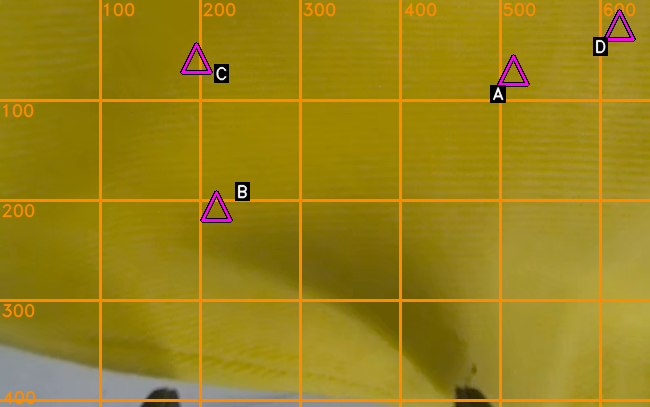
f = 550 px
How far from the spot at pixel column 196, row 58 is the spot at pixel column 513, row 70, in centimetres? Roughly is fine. 5 cm
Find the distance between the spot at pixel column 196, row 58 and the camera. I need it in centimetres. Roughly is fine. 8 cm
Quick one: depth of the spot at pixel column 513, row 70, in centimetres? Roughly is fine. 10 cm
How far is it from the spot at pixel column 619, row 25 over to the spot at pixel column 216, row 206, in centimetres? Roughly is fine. 8 cm
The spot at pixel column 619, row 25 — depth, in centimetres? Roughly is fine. 10 cm
